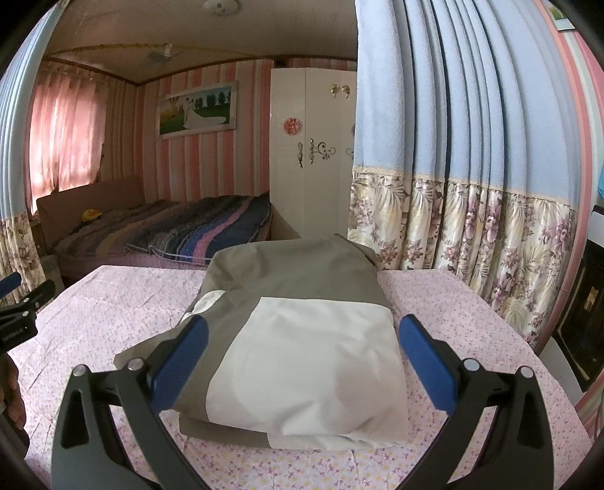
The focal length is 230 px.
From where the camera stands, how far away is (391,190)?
0.466 metres

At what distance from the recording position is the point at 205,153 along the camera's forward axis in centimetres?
292.8

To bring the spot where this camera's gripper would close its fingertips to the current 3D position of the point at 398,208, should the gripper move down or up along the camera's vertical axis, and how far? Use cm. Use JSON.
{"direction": "up", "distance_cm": 12.3}

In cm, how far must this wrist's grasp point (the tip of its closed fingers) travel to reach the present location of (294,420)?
9.4

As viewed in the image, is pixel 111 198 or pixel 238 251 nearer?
pixel 238 251

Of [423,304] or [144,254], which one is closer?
[423,304]

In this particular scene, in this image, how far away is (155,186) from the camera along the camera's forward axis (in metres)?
3.040

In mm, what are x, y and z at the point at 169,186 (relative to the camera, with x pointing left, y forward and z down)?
(2040, 3058, -946)

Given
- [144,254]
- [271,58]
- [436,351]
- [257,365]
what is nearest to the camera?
[436,351]

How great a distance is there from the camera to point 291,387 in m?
0.159

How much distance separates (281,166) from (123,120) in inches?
105.62

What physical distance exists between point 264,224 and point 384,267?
58.24 inches

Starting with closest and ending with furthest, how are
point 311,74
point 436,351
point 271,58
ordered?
point 436,351
point 311,74
point 271,58

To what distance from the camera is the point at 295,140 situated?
2.387 metres

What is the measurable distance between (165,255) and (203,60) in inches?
114.01

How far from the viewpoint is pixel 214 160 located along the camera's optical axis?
2.967 metres

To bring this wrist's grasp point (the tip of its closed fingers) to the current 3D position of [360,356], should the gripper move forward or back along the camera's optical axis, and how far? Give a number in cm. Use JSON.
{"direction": "forward", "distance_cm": 6.5}

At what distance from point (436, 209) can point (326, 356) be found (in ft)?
1.564

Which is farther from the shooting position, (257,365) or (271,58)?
(271,58)

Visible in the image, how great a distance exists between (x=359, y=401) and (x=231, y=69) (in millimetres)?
3705

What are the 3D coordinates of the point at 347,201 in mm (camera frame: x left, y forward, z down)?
(-521, 2616, -529)

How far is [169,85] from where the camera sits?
8.141 ft

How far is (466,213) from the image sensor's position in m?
0.482

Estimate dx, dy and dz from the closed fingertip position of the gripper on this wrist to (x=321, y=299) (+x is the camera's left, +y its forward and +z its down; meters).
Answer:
(-0.023, 0.157, 0.029)

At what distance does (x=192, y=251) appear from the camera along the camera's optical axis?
1.296 meters

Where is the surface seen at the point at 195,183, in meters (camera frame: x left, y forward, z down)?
(1.579, 3.071, -0.946)

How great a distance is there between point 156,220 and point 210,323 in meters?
2.064
